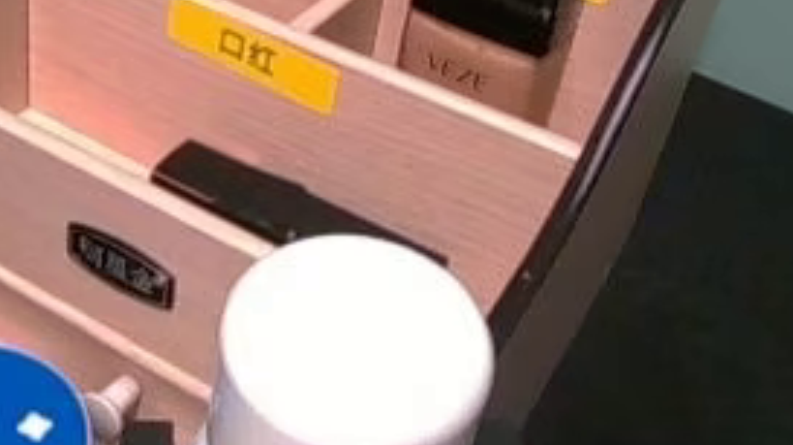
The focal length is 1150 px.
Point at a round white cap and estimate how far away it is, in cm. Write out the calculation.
Location: (352, 388)
Opposite edges: (219, 378), (481, 413)
Apparent size = sqrt((481 - 219)^2 + (413 - 378)^2) = 264 px
True size: about 3.0 cm
Depth = focal length * true size / apparent size = 1150 * 3.0 / 264 = 13.1 cm
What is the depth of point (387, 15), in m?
0.33
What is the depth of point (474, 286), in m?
0.28
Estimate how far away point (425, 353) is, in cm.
13.5
